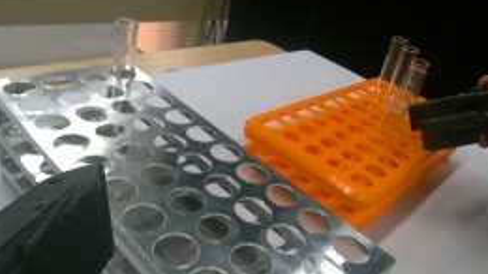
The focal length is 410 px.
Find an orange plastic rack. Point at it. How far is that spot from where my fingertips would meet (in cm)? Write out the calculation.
Where the fingertips would meet: at (304, 177), depth: about 11.2 cm
Orange plastic rack: at (351, 156), depth: about 33.3 cm
Forward = object depth - fingertip depth = 33.3 - 11.2 = 22.1 cm
Right of the fingertips: about 5.9 cm
Down from the fingertips: about -1.3 cm
Distance = sqrt(forward^2 + right^2 + down^2) = sqrt(22.1^2 + 5.9^2 + (-1.3)^2) = 22.9 cm
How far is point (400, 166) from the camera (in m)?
0.33
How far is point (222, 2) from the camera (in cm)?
178.9
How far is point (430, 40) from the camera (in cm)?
114.8
